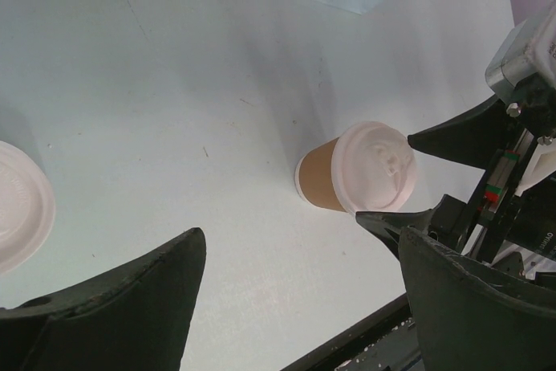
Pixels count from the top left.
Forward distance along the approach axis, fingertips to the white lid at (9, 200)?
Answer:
6.0 cm.
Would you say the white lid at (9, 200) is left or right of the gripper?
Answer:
Left.
